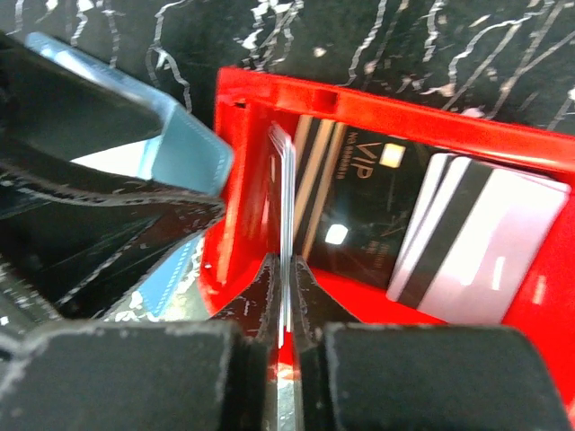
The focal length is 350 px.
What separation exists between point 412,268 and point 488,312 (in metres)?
0.047

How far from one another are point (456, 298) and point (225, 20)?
19.2 centimetres

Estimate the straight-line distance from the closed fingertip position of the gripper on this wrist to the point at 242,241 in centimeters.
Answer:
4.2

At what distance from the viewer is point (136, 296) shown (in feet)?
0.837

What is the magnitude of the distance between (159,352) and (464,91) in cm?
18.5

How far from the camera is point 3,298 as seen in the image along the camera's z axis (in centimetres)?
9.6

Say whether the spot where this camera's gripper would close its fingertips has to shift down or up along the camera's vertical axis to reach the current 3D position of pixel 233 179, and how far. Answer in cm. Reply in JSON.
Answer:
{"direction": "up", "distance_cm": 3.8}

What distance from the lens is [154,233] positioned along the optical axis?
142mm

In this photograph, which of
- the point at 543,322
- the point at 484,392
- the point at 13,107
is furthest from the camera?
the point at 543,322

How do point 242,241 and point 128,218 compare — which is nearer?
point 128,218

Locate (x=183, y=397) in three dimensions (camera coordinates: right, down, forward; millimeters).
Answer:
(-9, 15, 30)

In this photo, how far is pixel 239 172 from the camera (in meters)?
0.162

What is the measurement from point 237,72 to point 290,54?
1.78 inches

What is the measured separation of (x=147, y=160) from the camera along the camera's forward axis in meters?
0.201

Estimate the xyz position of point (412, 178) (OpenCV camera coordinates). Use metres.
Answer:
(0.062, -0.021, 0.180)

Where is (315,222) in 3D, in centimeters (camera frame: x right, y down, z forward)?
(1.4, 0.2, 19.6)

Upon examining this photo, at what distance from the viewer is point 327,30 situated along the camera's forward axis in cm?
17.4

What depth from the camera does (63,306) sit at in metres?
0.120

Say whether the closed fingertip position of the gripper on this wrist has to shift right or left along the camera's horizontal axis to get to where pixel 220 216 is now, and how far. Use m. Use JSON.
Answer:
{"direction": "left", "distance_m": 0.032}

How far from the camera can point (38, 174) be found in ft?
0.279

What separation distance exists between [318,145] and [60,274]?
12.7 cm

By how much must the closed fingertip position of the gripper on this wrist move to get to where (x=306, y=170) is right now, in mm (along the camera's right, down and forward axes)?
(10, -45, 38)

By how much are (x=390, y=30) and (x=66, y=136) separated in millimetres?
167

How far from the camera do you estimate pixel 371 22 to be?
0.556 feet

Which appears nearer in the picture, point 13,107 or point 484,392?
point 484,392

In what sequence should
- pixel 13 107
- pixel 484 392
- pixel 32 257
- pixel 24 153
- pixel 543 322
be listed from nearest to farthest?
pixel 484 392, pixel 24 153, pixel 32 257, pixel 13 107, pixel 543 322

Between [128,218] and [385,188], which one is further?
[385,188]
